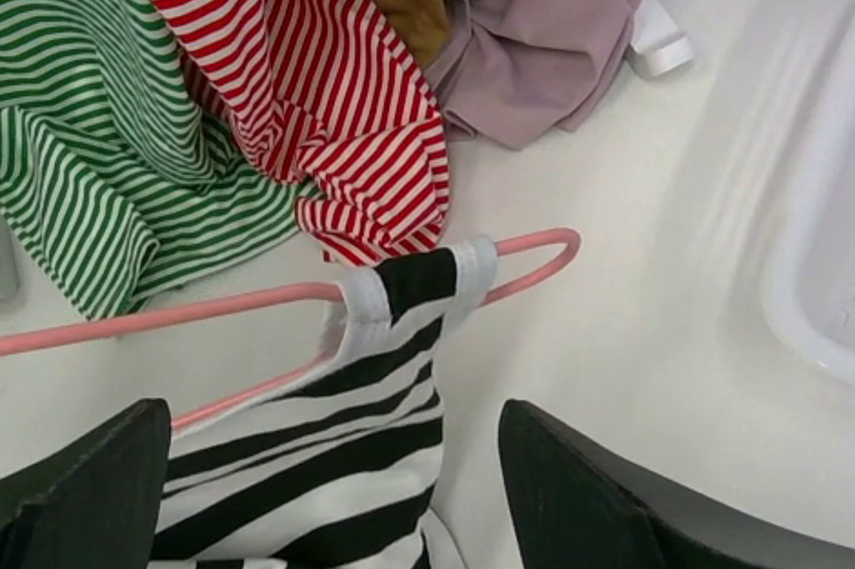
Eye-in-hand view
- the white basket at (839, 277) left-right relation to gripper: Right.
